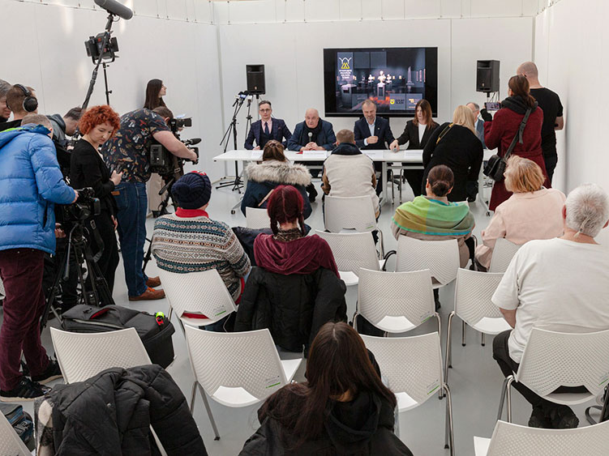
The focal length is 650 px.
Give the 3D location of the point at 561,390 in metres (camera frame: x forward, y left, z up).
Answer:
(2.73, -1.09, -0.69)

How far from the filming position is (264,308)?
3.49 m

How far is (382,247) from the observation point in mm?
5338

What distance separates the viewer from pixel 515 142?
212 inches

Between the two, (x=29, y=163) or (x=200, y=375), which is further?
(x=29, y=163)

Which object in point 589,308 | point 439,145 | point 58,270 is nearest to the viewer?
point 589,308

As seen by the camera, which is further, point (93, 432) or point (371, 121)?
point (371, 121)

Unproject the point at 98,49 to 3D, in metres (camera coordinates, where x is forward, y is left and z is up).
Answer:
(6.71, 2.10, 1.83)

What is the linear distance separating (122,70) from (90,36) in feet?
2.39

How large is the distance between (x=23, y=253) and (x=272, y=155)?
96.2 inches

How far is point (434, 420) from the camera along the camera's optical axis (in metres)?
3.34

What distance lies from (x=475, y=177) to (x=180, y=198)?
10.3ft

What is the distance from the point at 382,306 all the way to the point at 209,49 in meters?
7.89

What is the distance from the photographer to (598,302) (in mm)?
2629

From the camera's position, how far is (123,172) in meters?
5.00

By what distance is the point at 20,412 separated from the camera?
3105 mm

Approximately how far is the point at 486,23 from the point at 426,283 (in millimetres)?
7644

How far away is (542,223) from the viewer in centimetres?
393

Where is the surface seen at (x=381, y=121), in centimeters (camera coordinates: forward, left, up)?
(857, -102, 142)

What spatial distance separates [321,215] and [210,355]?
5.35m

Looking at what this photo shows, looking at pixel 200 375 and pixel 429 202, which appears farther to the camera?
pixel 429 202

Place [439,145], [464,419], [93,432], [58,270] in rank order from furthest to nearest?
1. [439,145]
2. [58,270]
3. [464,419]
4. [93,432]

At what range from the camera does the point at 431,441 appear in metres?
3.15
